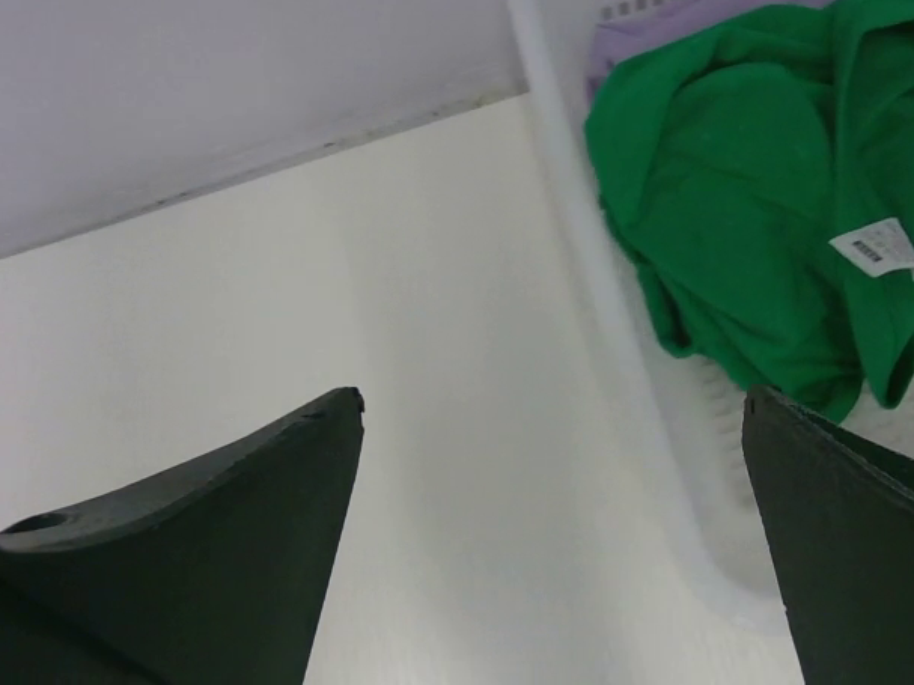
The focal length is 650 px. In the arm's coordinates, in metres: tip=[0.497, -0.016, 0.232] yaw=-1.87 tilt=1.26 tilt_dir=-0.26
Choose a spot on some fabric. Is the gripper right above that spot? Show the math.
Fabric: at (809, 124)
Spot straight below the gripper: (604, 502)
Error right in the image: about 0.099 m
Error up in the image: about 0.146 m
Image right, in the arm's axes = (cos(yaw), sin(yaw)) = (cos(-1.87), sin(-1.87)) = (-0.295, -0.956)
Image up, in the arm's axes = (-sin(yaw), cos(yaw)) = (0.956, -0.295)
Move = error right * image right + error up * image up = 0.099 * (-0.295, -0.956) + 0.146 * (0.956, -0.295) = (0.110, -0.138) m
New position = tip + move = (0.497, -0.016) + (0.110, -0.138) = (0.607, -0.154) m
Length of the move = sqrt(0.110^2 + (-0.138)^2) = 0.176 m
Lined up (within 0.02 m)? 0.176 >= 0.02, so no
